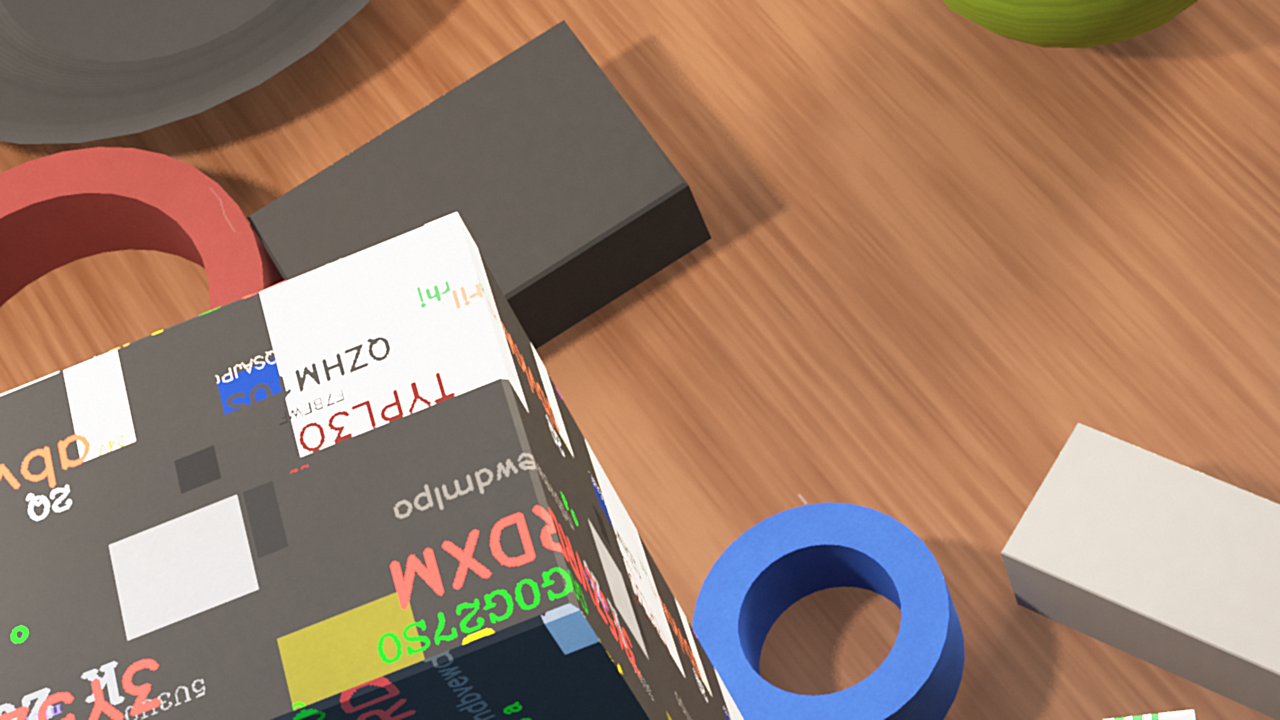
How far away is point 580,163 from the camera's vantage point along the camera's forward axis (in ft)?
1.945

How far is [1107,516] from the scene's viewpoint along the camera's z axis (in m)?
0.517

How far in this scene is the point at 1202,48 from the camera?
0.594 m

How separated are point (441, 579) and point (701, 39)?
1.125 ft

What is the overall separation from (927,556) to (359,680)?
9.54 inches

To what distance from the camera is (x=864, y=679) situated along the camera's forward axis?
517 millimetres

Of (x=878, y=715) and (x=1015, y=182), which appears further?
(x=1015, y=182)

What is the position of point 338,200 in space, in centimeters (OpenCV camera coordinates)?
(-6.7, -3.5, 60.5)

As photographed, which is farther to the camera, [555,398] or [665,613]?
[665,613]

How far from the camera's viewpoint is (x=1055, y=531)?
1.699 feet

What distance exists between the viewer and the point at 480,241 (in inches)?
23.19

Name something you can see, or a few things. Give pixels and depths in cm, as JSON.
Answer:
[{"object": "box", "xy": [513, 184], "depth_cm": 59.5}]

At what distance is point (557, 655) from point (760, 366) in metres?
0.280

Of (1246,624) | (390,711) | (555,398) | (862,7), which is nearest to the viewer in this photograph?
(390,711)

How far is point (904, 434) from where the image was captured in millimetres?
564

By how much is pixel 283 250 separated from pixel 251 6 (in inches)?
3.60

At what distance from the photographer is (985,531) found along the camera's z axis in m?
0.548

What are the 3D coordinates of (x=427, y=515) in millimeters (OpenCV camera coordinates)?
(-24, 18, 309)
